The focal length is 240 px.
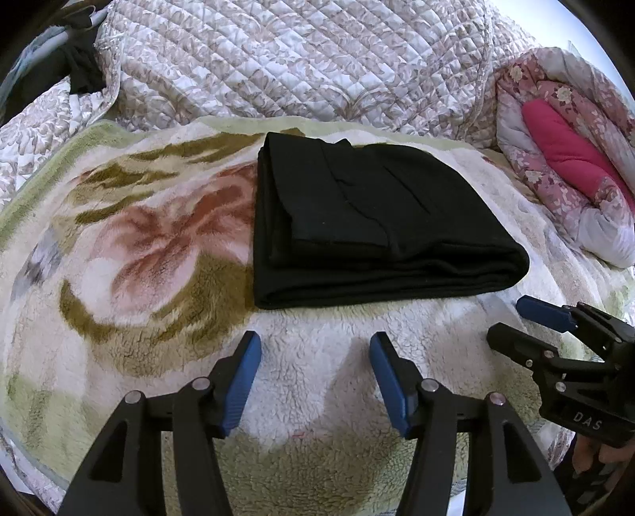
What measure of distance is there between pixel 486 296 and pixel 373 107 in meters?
0.40

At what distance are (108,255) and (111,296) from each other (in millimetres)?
45

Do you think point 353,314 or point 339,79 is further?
point 339,79

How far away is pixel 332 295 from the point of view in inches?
5.18

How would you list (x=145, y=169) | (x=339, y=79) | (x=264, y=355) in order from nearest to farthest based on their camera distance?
1. (x=264, y=355)
2. (x=145, y=169)
3. (x=339, y=79)

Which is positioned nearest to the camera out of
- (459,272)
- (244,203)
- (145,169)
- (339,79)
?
(459,272)

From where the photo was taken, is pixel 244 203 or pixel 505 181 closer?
pixel 244 203

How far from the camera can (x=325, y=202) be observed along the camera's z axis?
0.15 meters

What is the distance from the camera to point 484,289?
0.483 feet

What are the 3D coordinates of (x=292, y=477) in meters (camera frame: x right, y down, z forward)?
(-0.009, 0.090, 0.079)

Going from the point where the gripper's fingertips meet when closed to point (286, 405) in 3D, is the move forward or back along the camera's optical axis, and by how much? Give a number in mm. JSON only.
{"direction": "back", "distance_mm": 29}

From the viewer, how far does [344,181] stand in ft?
0.59

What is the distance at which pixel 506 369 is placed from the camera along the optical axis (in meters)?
0.11

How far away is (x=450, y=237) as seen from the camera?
124mm

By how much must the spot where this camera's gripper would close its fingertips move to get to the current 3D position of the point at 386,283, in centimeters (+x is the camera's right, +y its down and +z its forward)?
(4.1, -2.9, 0.3)

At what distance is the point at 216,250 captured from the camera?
155mm

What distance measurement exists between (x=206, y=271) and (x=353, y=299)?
9.3cm

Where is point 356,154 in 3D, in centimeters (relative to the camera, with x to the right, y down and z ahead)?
(4.3, -11.9, 22.1)

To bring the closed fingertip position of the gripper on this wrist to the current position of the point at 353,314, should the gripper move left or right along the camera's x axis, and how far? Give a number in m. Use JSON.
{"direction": "right", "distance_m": 0.023}

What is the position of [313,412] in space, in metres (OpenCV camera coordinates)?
(0.000, 0.065, 0.100)

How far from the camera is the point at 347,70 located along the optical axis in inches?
12.73

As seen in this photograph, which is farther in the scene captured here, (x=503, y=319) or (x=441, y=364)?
(x=503, y=319)

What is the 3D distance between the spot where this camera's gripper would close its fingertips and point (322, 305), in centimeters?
1.8

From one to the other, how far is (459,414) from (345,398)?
0.186 feet

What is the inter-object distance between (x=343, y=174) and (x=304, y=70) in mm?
310

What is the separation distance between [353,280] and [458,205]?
0.13 m

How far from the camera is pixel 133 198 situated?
0.618 feet
